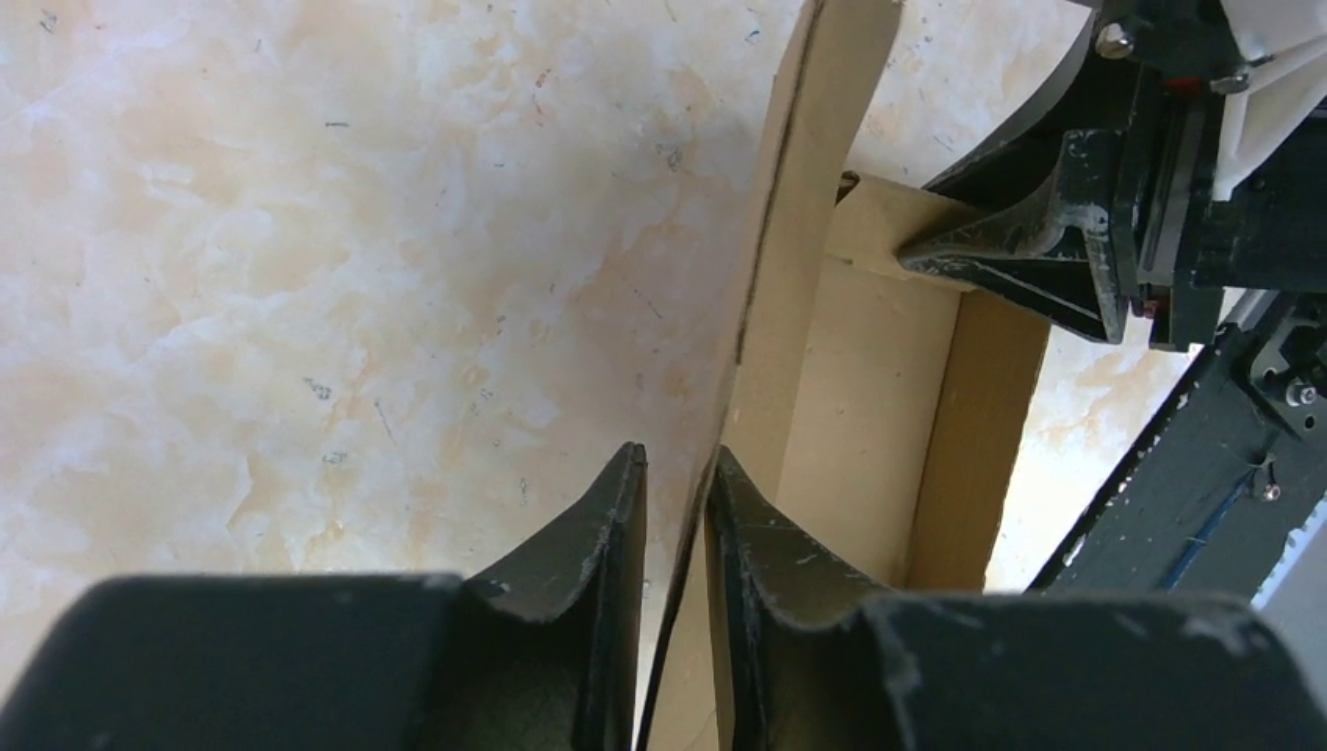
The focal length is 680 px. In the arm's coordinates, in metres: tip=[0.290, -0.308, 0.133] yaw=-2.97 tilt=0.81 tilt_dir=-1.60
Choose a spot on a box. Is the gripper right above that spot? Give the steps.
Box: pixel (881, 360)
Where the gripper would land: (611, 402)
Offset right in the image ≈ 0.116 m
Offset up in the image ≈ 0.014 m
Image right, in the arm's axes = (cos(yaw), sin(yaw)) = (cos(-2.97), sin(-2.97)) = (-0.985, -0.171)
Image up, in the arm's axes = (-sin(yaw), cos(yaw)) = (0.171, -0.985)
Move = offset right × image right + offset up × image up = 0.116 × (-0.985, -0.171) + 0.014 × (0.171, -0.985) = (-0.112, -0.034) m
New position = tip + move = (0.290, -0.308) + (-0.112, -0.034) = (0.178, -0.342) m
Distance to move = √((-0.112)² + (-0.034)²) = 0.117 m
Lined up (within 0.02 m)? 0.117 ≥ 0.02, so no
